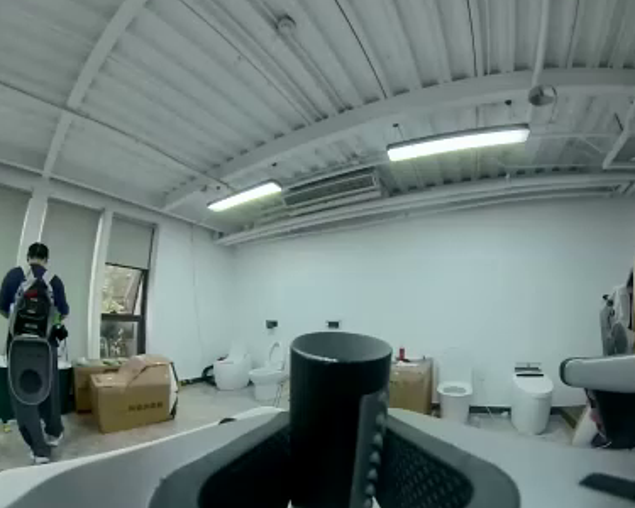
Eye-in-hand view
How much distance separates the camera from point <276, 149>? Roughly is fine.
Looks like 238 centimeters.
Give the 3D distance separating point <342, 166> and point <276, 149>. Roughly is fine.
74 centimeters or so.
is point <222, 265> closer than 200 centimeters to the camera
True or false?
False
